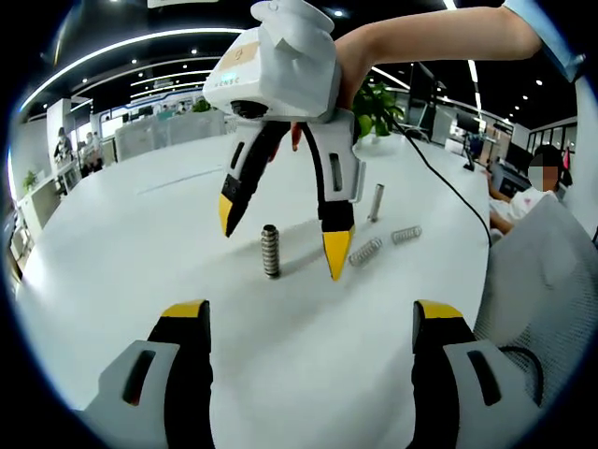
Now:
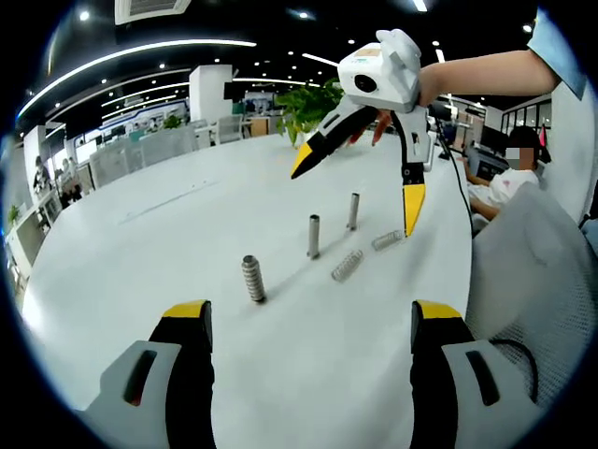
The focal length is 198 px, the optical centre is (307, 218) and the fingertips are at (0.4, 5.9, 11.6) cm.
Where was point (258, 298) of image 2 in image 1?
[272, 272]
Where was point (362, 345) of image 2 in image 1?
[369, 334]
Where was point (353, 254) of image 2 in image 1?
[372, 243]
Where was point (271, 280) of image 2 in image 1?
[288, 256]
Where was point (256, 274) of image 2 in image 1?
[274, 245]
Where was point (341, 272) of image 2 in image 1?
[359, 258]
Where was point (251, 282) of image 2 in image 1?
[268, 252]
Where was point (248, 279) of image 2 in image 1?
[265, 248]
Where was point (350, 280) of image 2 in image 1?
[367, 267]
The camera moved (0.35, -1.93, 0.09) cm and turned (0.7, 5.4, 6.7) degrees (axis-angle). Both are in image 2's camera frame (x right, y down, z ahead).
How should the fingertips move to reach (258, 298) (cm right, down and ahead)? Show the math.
Match in image 1: (272, 272)
Lens distortion: too large to triangulate
Depth by eye: about 18.1 cm
Right of the camera: about -4.8 cm
Down from the camera: about 7.9 cm
Offset = (right, down, depth) - fingertips = (-4.8, 7.9, 18.1) - (0.4, 5.9, 11.6) = (-5.2, 2.0, 6.5) cm
Between the fingers? no
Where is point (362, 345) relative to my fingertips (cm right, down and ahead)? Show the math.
Match in image 1: (369, 334)
Lens distortion: too large to triangulate
Depth by eye: about 14.5 cm
Right of the camera: about 4.9 cm
Down from the camera: about 11.3 cm
Offset = (right, down, depth) - fingertips = (4.9, 11.3, 14.5) - (0.4, 5.9, 11.6) = (4.5, 5.4, 2.9) cm
Between the fingers? no
